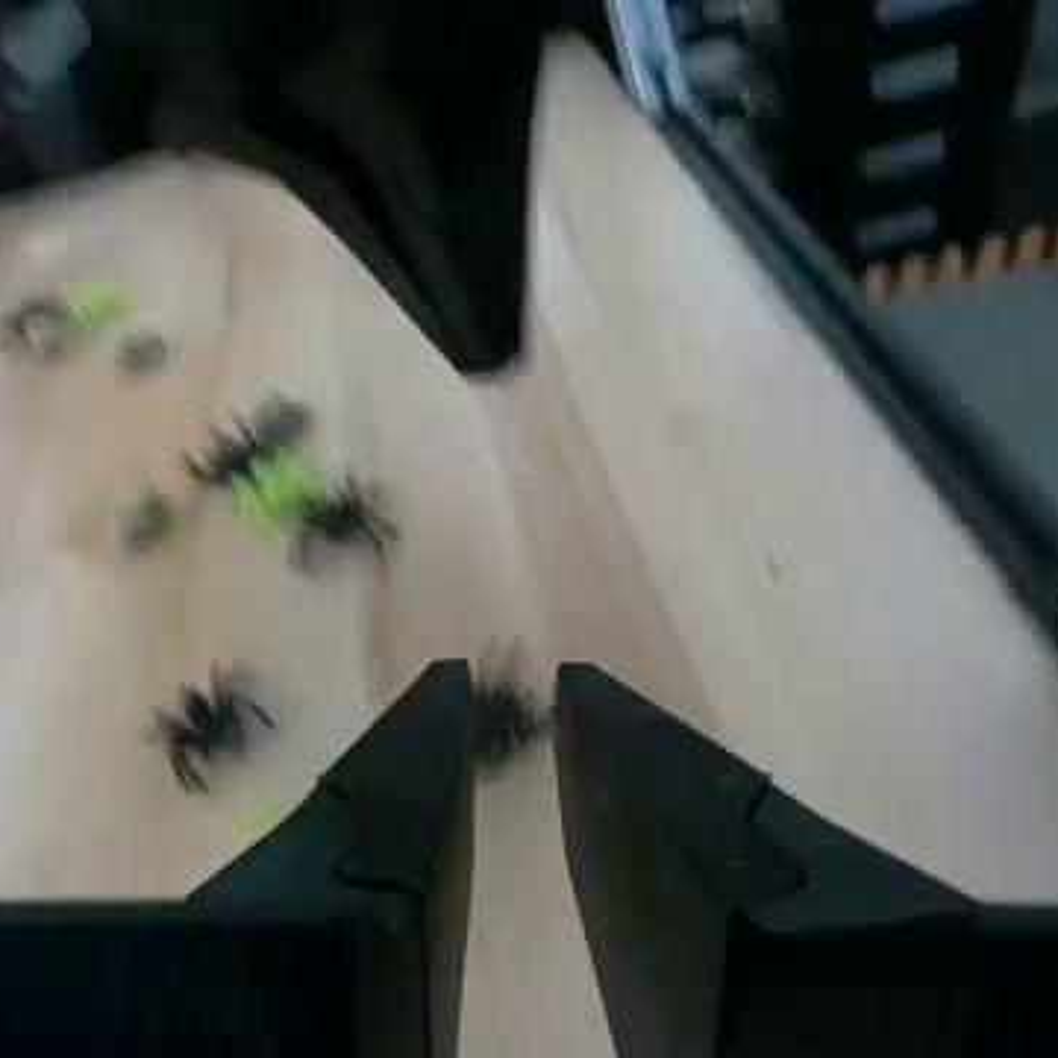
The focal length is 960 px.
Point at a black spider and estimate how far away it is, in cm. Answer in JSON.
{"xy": [201, 730], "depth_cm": 21.9}
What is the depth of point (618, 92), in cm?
41.4
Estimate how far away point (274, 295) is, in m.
0.36
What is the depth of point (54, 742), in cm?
23.0
